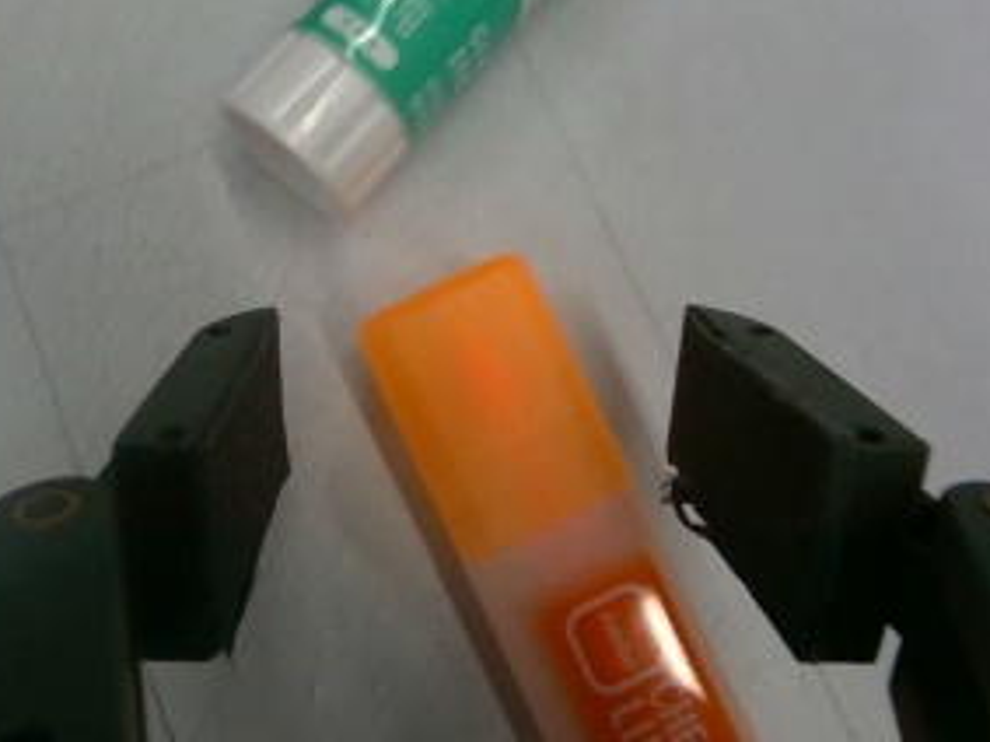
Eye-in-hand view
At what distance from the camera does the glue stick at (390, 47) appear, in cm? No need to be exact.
10 centimetres

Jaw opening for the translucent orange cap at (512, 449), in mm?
25 millimetres

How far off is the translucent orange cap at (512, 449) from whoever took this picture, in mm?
102 millimetres

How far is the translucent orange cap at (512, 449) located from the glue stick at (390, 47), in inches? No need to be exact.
2 inches

